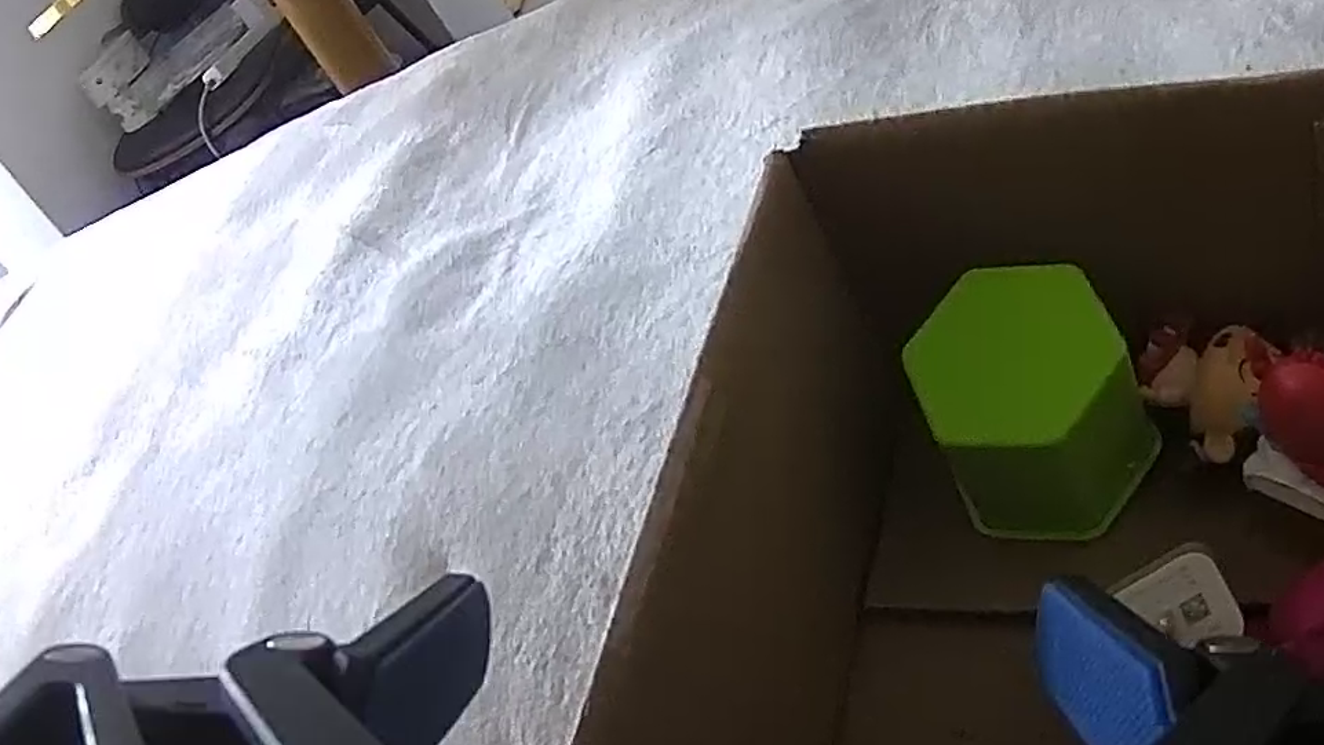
What's the physical length of the green block near (1021, 368)? No need to be exact. Answer in a sentence.
Answer:
The physical length of the green block near (1021, 368) comes to roughly 0.06 m.
Estimate, in the real 3D scene, the distance from the cardboard box near (814, 679) to the green block near (1021, 368). No need to be exact. Answer in a sentence.
Answer:
The distance separating the cardboard box near (814, 679) and the green block near (1021, 368) is roughly 0.08 m.
Let's figure out how wide the green block near (1021, 368) is. No need to be exact. Answer in a sentence.
Answer:
The span of the green block near (1021, 368) from edge to edge is 0.04 m.
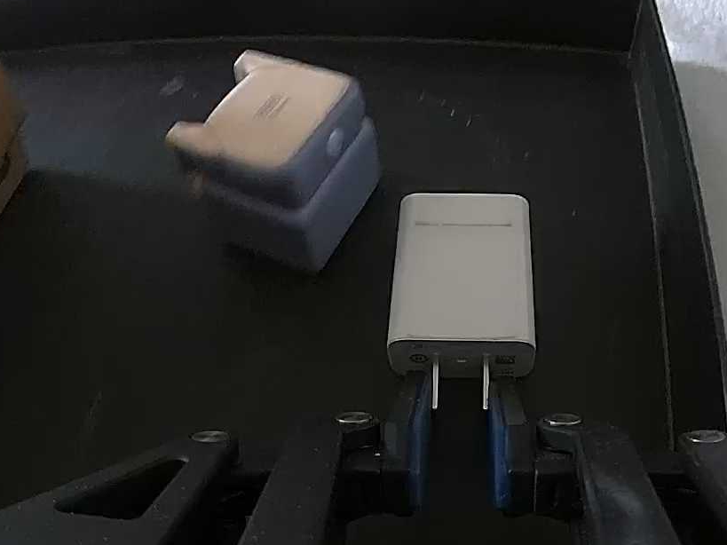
Estimate, in the real 3D scene, the distance from the black tray near (100, 332) to the white plug-in charger near (461, 300). No need to be exact. Answer in a sentence.
Answer:
The distance separating the black tray near (100, 332) and the white plug-in charger near (461, 300) is roughly 0.11 m.
Let's figure out how wide the white plug-in charger near (461, 300) is. No need to be exact. Answer in a sentence.
Answer:
The span of the white plug-in charger near (461, 300) from edge to edge is 0.03 m.
